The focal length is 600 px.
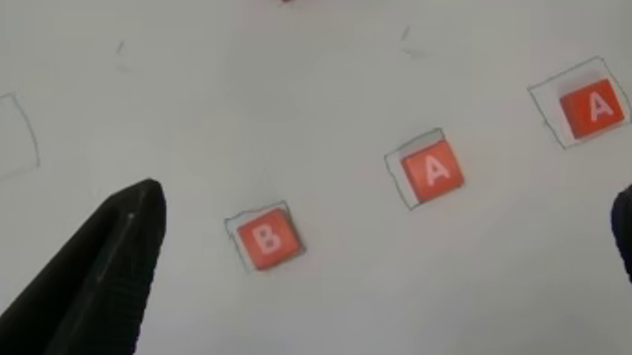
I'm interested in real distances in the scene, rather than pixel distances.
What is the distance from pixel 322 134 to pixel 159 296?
0.481 feet

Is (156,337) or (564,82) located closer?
(156,337)

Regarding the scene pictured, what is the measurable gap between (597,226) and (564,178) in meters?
0.039

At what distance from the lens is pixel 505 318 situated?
37.8cm

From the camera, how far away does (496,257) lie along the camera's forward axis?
38.3 cm

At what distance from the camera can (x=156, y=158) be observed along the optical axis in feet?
1.270

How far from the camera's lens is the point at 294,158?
1.276ft

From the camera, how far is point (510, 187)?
1.278 ft

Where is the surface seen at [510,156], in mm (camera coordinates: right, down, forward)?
(129, -14, 392)

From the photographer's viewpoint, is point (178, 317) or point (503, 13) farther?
point (503, 13)

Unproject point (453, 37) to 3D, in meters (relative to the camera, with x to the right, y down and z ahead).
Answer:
(0.092, -0.092, 0.402)

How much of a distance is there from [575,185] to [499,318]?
0.336ft

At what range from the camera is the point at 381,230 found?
0.384m

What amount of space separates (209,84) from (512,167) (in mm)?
206

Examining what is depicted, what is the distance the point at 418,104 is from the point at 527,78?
7.6cm

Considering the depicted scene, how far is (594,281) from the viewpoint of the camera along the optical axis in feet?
1.255

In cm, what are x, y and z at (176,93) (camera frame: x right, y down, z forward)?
(-8.9, -5.3, 39.3)

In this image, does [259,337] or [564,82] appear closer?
[259,337]

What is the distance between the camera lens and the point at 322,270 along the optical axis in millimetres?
380

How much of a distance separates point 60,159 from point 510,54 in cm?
30.2

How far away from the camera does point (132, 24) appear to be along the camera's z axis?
1.307 ft
